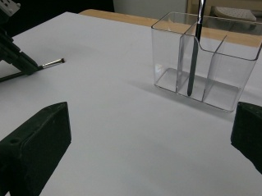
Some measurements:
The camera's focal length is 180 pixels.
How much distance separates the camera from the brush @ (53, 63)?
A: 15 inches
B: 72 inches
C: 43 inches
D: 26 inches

A

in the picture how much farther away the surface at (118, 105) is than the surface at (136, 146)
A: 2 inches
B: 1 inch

A

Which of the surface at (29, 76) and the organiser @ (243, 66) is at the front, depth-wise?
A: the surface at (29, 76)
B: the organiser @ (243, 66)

B

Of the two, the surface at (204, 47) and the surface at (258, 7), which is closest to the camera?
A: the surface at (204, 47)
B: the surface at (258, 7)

A

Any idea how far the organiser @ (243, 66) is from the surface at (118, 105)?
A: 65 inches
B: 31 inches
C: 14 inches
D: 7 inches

D

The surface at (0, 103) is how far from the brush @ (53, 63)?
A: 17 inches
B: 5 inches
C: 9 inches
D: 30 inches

B

